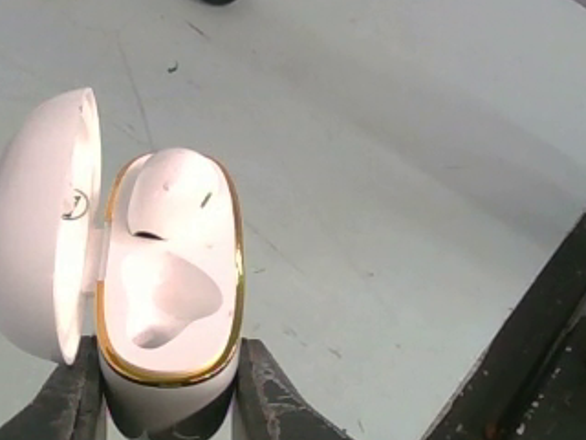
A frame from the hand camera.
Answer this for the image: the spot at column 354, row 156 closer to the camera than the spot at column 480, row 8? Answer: Yes.
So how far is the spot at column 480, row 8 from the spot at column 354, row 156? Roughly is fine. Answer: About 237 millimeters.
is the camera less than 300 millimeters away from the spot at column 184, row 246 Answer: Yes.
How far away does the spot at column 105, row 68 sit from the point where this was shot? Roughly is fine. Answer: About 481 millimeters.
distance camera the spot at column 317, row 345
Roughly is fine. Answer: About 397 millimeters.
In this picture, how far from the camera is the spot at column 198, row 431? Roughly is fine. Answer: About 123 millimeters.
